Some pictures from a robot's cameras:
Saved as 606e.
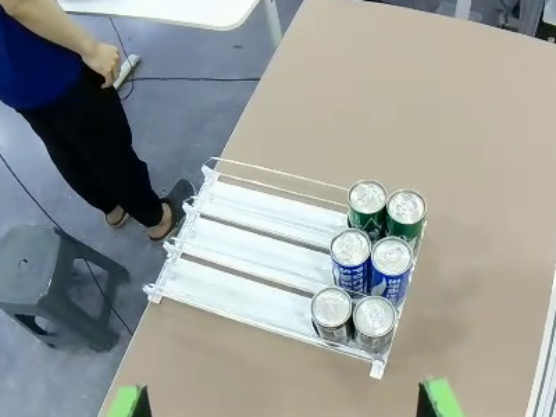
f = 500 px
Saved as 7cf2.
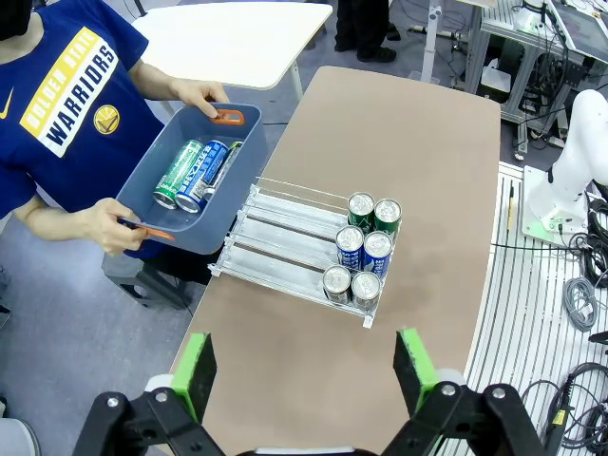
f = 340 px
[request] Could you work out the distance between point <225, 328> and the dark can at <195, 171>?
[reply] 13.5 inches.
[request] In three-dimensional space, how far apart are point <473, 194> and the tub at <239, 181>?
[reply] 22.0 inches.
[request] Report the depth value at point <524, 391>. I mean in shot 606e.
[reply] 24.4 inches.
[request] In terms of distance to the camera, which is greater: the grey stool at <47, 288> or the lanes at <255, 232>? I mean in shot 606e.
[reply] The grey stool.
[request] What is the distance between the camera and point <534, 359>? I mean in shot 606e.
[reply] 25.1 inches.
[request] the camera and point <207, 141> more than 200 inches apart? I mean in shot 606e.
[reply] No.
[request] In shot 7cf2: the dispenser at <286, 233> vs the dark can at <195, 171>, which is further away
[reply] The dispenser.
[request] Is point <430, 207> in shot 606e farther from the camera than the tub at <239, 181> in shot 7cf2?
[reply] Yes.
